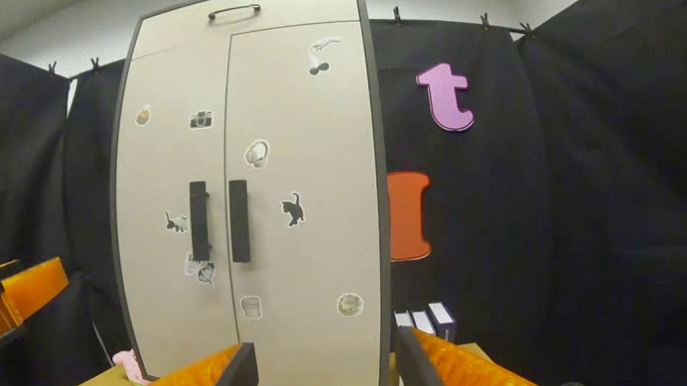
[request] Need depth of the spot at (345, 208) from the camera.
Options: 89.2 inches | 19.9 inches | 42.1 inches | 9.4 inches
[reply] 19.9 inches
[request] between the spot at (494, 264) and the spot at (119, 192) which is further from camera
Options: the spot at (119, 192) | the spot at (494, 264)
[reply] the spot at (494, 264)
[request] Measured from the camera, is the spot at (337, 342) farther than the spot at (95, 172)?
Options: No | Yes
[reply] No
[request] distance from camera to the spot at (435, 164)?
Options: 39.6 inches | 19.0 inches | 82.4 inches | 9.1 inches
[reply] 39.6 inches
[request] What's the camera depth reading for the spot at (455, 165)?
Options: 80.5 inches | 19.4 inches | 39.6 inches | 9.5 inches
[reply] 39.6 inches
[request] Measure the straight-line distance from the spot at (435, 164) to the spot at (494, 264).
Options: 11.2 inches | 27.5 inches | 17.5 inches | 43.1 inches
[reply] 17.5 inches
